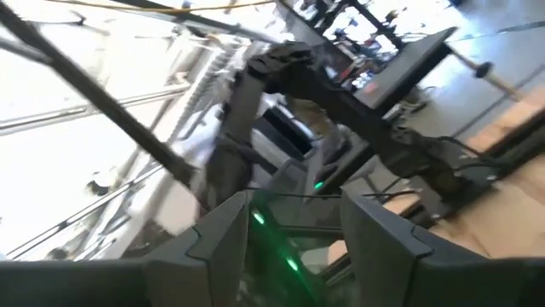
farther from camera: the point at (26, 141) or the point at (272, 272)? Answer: the point at (26, 141)
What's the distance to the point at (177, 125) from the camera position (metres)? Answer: 4.61 m
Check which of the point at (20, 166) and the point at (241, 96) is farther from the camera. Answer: the point at (20, 166)
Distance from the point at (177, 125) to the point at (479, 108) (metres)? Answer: 4.03 m
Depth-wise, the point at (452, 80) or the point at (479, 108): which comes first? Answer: the point at (479, 108)
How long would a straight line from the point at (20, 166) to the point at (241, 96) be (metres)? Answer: 3.55 m
